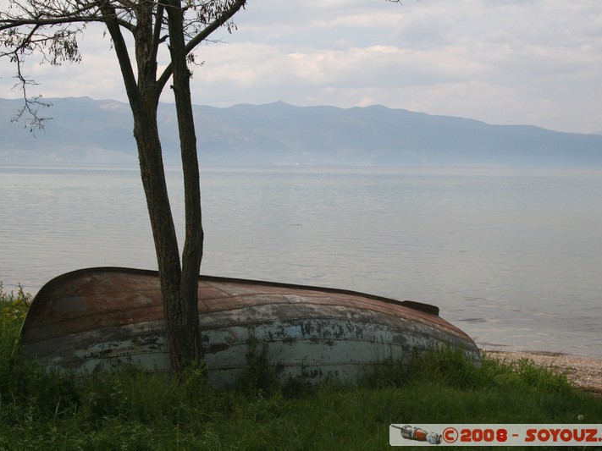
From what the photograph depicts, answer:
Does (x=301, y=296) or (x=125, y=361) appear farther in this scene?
(x=301, y=296)

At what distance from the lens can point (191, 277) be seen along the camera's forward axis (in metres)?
6.28

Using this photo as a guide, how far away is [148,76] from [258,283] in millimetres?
2784

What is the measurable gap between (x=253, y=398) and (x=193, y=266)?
121 centimetres

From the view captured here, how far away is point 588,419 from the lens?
19.6 ft

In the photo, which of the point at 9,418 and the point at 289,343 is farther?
the point at 289,343

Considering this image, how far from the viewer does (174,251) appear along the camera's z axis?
639cm

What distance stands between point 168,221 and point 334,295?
2.65 meters

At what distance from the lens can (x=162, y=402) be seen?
575cm

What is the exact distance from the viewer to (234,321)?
273 inches

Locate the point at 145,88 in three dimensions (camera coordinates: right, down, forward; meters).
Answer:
(-1.35, -1.19, 6.53)

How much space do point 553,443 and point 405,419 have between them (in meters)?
1.15

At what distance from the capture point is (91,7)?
5907 millimetres

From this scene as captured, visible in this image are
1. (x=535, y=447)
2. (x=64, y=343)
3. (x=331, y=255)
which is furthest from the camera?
(x=331, y=255)

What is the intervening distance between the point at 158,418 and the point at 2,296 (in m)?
7.11

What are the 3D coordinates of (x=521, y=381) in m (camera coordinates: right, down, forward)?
(2.42, 1.71, 8.21)

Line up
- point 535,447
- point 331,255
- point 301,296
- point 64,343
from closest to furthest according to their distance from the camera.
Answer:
1. point 535,447
2. point 64,343
3. point 301,296
4. point 331,255

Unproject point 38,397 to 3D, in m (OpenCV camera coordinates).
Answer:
(-1.97, 1.29, 5.66)

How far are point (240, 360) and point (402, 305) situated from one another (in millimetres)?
3100

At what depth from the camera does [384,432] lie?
550 centimetres

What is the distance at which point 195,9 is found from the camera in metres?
6.70

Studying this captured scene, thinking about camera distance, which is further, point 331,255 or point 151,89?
point 331,255

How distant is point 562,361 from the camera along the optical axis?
1289 cm
